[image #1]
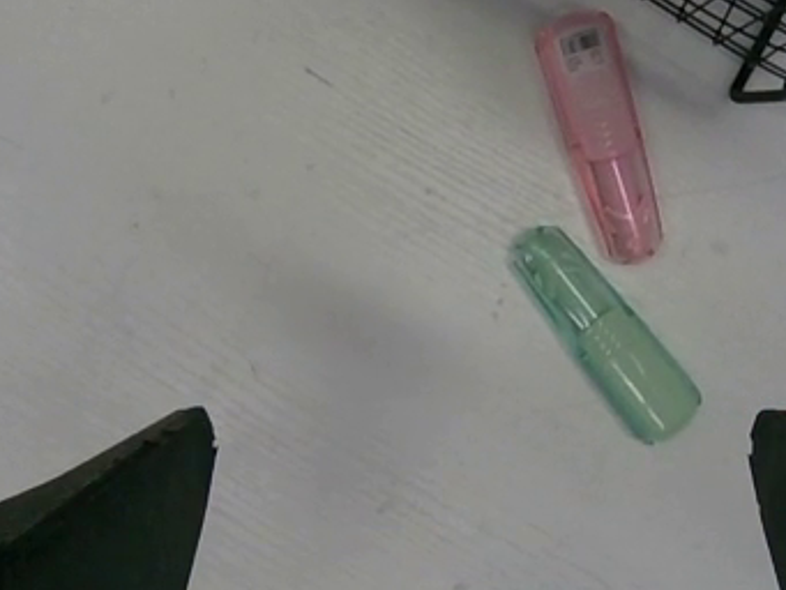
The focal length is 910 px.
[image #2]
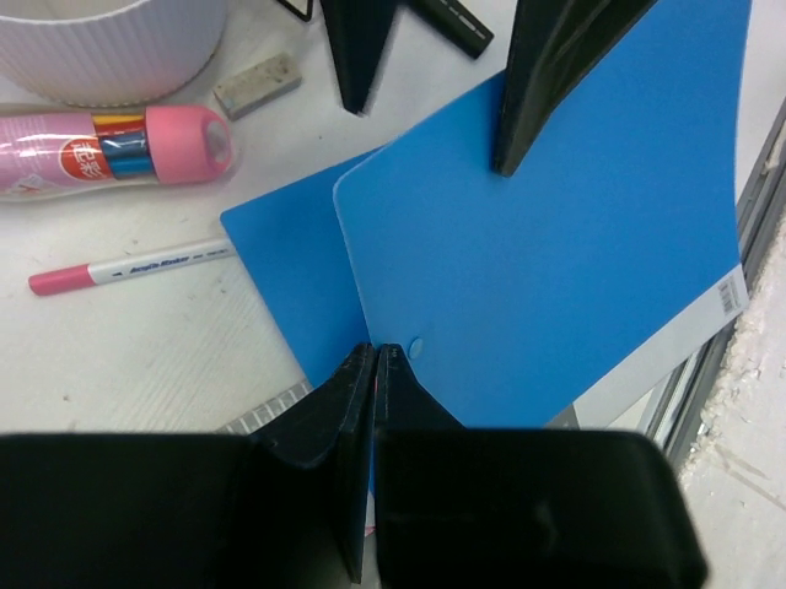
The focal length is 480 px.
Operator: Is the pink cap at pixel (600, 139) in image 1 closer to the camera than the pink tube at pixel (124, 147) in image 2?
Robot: nope
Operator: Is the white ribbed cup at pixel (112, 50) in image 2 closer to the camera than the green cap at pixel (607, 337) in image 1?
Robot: yep
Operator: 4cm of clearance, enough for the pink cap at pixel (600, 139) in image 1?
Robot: yep
